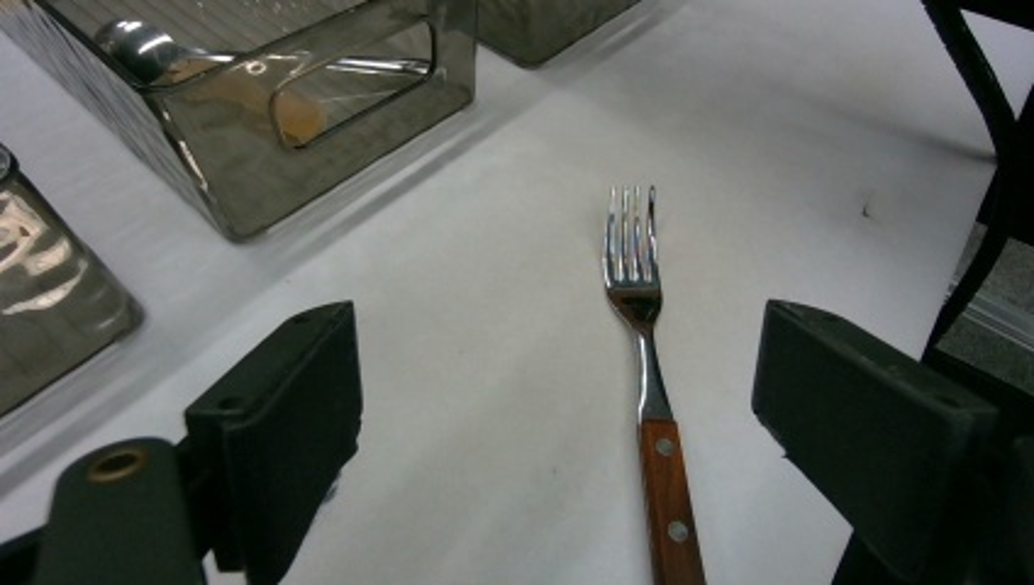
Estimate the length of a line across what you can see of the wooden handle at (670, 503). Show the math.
Physical span ≈ 1.3 cm
Edge pixels: (647, 506), (688, 501)
Span in pixels = √((688 - 647)² + (506 - 501)²) = 41 px
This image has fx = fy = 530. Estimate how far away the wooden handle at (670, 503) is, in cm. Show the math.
Depth = focal length · physical span / span in pixels = 530 · 1.3 / 41 = 16.8 cm
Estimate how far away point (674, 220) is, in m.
0.253
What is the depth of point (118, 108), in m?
0.210
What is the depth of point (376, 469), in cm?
17.8
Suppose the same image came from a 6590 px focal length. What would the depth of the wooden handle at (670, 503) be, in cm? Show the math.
Depth = focal length · physical span / span in pixels = 6590 · 1.3 / 41 = 209.0 cm
